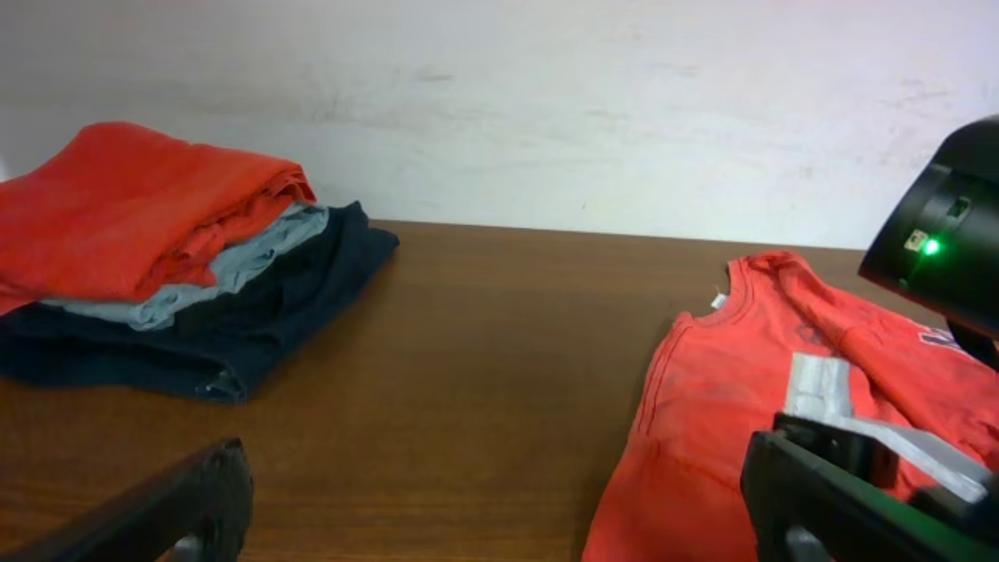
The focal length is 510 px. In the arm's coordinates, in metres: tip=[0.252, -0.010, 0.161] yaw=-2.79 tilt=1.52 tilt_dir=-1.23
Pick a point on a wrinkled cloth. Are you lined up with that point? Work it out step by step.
Wrinkled cloth: at (64, 350)
Going straight down, the gripper lands: below the image
Error right in the image ≈ -0.286 m
Error up in the image ≈ 0.210 m
Image right, in the arm's axes = (cos(yaw), sin(yaw)) = (cos(-2.79), sin(-2.79)) = (-0.939, -0.344)
Image up, in the arm's axes = (-sin(yaw), cos(yaw)) = (0.344, -0.939)
Move = error right × image right + error up × image up = -0.286 × (-0.939, -0.344) + 0.210 × (0.344, -0.939) = (0.341, -0.099) m
Goal = tip + move = (0.252, -0.010) + (0.341, -0.099) = (0.593, -0.109) m
Distance to move = √(0.341² + (-0.099)²) = 0.355 m
Lined up (within 0.02 m)? 0.355 ≥ 0.02, so no
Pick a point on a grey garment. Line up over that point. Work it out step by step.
Grey garment: at (244, 258)
Going straight down, the gripper lands: below the image
Error right in the image ≈ -0.193 m
Error up in the image ≈ 0.291 m
Image right, in the arm's axes = (cos(yaw), sin(yaw)) = (cos(-2.79), sin(-2.79)) = (-0.939, -0.344)
Image up, in the arm's axes = (-sin(yaw), cos(yaw)) = (0.344, -0.939)
Move = error right × image right + error up × image up = -0.193 × (-0.939, -0.344) + 0.291 × (0.344, -0.939) = (0.281, -0.207) m
Goal = tip + move = (0.252, -0.010) + (0.281, -0.207) = (0.533, -0.217) m
Distance to move = √(0.281² + (-0.207)²) = 0.349 m
Lined up to begin with (within 0.02 m)? 0.349 ≥ 0.02, so no
